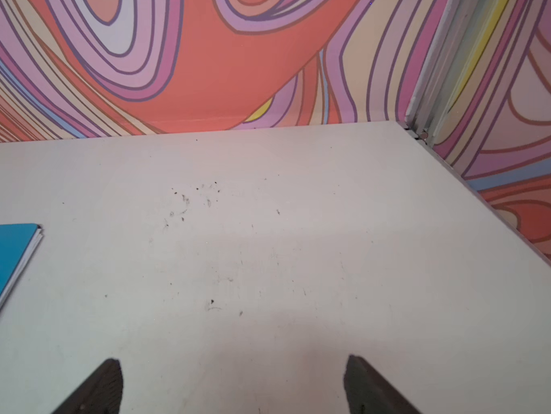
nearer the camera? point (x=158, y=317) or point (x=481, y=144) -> point (x=158, y=317)
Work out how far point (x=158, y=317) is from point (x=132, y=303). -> approx. 1.0 inches
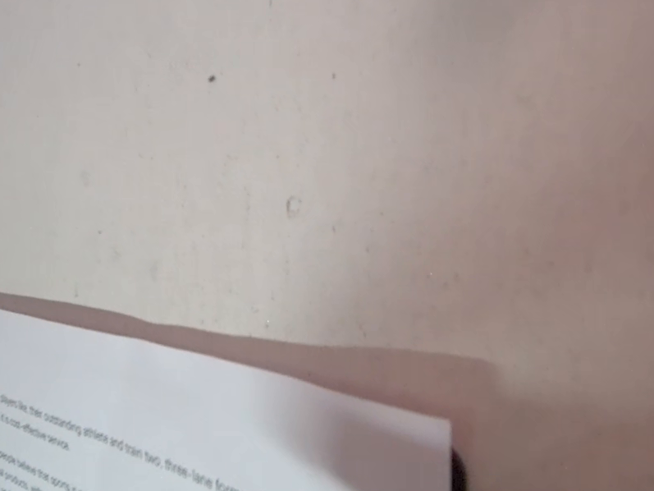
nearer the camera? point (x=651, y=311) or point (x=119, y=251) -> point (x=651, y=311)
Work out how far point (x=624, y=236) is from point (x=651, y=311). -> approx. 0.4 inches
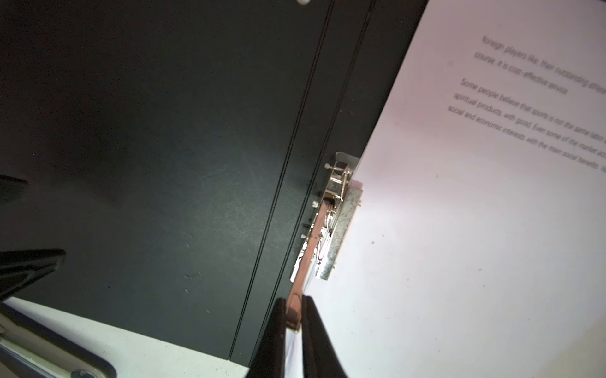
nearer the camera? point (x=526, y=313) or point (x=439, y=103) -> point (x=439, y=103)
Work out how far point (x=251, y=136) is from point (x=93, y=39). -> approx. 3.9 inches
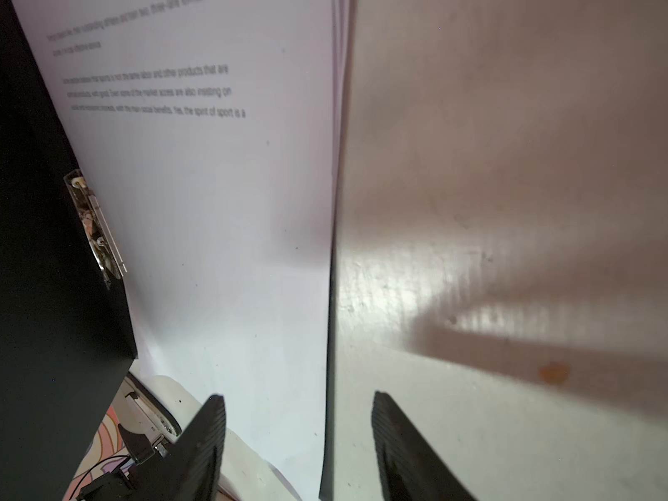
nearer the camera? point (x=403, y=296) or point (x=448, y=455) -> point (x=403, y=296)
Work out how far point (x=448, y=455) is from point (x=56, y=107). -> approx. 11.1 inches
